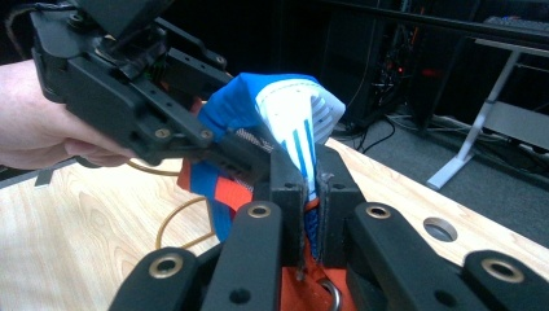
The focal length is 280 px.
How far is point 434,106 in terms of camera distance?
1.553 meters

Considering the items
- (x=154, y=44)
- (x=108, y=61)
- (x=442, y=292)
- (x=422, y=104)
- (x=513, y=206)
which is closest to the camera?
(x=442, y=292)

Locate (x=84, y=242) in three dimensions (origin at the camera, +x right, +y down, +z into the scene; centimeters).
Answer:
(-27.0, 12.5, 39.9)

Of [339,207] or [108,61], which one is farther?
[108,61]

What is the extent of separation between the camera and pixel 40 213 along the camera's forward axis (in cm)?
43.9

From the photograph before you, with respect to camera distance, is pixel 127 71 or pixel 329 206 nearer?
pixel 329 206

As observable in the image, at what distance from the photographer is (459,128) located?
5.927ft

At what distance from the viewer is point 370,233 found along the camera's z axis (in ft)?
0.204

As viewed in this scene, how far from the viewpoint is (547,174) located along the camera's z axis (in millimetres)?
1545

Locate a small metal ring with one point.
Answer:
(333, 292)

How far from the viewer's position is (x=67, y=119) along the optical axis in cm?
14.2

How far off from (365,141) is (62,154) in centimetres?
175.3

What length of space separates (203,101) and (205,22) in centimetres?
127.2

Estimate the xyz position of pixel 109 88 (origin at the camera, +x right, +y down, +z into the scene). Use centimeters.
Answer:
(-7.2, -2.9, 12.3)

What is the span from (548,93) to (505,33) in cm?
87.1

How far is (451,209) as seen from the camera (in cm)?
48.1

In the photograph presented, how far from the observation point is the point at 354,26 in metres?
1.369

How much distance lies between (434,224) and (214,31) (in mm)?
1270

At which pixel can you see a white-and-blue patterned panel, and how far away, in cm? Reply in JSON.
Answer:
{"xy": [301, 119], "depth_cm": 10.1}
